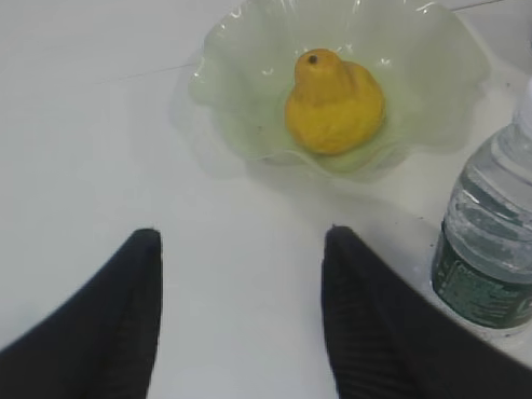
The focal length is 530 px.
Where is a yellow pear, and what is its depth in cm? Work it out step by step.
Pixel: (333, 97)
Edge pixels: (290, 94), (384, 116)
Span in the image = sqrt((384 - 290)**2 + (116 - 94)**2) = 97 px
Real span ~ 7.1 cm
Depth = focal length * real span / span in the image = 530 * 7.1 / 97 = 38.8 cm
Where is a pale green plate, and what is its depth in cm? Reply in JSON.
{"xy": [231, 84], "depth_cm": 45.0}
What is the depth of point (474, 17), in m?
0.504
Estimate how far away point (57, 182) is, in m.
0.435
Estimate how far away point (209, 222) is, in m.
0.392
